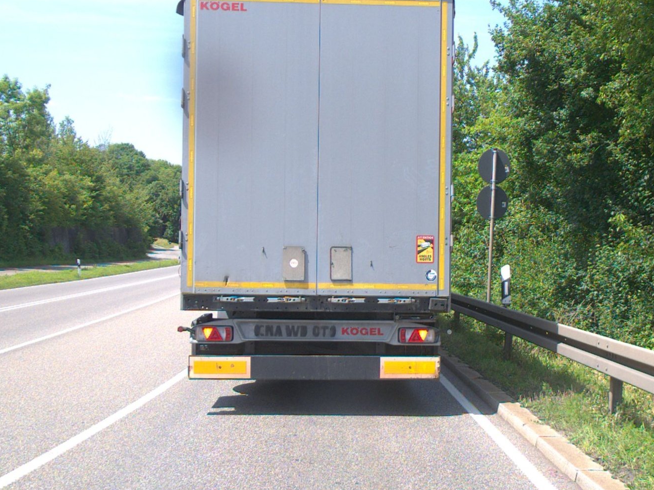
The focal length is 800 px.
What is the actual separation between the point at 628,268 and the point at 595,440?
25.4 feet

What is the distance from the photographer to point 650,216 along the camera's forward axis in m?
13.5

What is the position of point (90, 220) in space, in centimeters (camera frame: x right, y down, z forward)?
(-2354, -235, 8069)

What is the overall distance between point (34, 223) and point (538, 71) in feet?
179

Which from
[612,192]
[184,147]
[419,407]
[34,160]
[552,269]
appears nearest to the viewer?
[184,147]

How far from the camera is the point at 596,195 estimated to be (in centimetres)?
1487

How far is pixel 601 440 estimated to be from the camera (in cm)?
607

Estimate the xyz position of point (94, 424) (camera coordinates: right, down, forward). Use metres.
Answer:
(-2.05, 1.51, 7.13)

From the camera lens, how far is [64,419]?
7.32 meters

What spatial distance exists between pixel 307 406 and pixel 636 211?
8269 mm

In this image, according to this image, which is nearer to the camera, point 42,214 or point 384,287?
point 384,287

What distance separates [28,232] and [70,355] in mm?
53841

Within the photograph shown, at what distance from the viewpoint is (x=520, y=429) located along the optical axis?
23.1 feet

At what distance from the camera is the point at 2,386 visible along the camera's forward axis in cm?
914

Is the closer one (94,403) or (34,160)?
(94,403)

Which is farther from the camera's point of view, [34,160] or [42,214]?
[34,160]

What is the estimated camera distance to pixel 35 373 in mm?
10012

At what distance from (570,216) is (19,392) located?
421 inches

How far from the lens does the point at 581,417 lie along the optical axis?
684 cm

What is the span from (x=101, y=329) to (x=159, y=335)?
169cm

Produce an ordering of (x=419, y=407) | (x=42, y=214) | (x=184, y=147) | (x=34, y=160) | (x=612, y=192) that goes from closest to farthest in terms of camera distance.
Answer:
(x=184, y=147), (x=419, y=407), (x=612, y=192), (x=42, y=214), (x=34, y=160)

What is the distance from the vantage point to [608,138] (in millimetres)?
13929

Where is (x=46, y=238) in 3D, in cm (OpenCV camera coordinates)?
(-2272, -50, 6561)
